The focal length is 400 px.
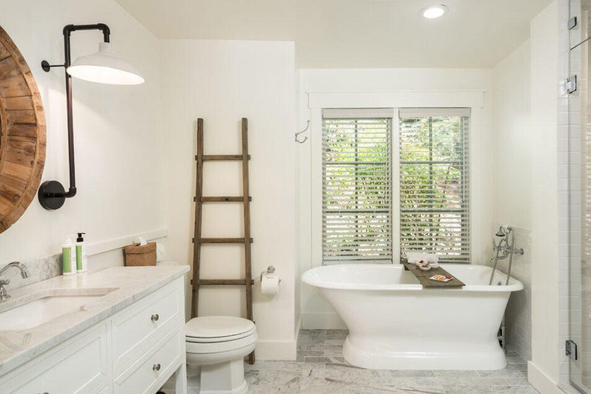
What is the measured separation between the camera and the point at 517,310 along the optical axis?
11.1ft

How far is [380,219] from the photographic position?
4.03 metres

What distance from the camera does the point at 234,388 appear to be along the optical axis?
2685mm

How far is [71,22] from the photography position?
2100mm

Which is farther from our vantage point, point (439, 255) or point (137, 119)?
point (439, 255)

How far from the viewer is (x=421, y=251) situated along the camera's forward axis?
3.99m

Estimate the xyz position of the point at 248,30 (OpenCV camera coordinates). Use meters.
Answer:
(-0.35, -1.24, 2.99)

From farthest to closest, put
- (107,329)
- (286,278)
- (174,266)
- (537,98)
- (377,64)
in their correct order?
(377,64), (286,278), (537,98), (174,266), (107,329)

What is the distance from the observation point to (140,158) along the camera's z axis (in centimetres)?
285

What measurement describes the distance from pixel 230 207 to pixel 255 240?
1.09ft

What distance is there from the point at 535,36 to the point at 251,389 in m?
3.08

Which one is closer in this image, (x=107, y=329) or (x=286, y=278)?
(x=107, y=329)

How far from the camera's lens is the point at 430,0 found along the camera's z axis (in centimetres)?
252

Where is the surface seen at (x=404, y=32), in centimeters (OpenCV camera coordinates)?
(82, -123, 304)

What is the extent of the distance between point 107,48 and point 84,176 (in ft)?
2.48

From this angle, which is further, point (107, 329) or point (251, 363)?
point (251, 363)

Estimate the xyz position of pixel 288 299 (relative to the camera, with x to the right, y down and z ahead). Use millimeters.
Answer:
(-56, 819, 3250)

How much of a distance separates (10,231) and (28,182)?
8.7 inches

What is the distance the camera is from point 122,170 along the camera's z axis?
2.59 m

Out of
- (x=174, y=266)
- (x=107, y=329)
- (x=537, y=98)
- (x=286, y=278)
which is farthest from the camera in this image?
(x=286, y=278)

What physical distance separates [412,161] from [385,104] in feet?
2.04

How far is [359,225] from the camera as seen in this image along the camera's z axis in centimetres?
402

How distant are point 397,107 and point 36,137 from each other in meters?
3.15
